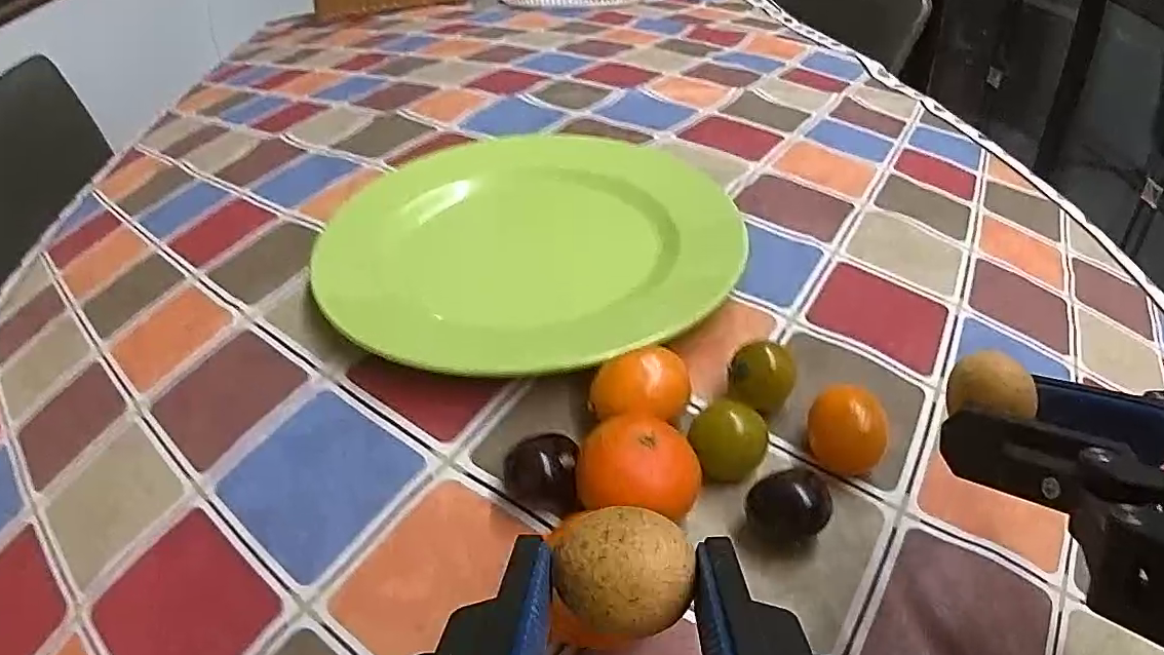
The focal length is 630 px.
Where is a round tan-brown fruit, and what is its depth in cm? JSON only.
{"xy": [626, 566], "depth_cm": 11.0}
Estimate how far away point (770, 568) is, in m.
0.202
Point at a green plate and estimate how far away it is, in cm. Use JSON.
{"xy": [512, 255], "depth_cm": 31.7}
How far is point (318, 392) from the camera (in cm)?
25.1
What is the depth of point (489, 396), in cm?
25.3
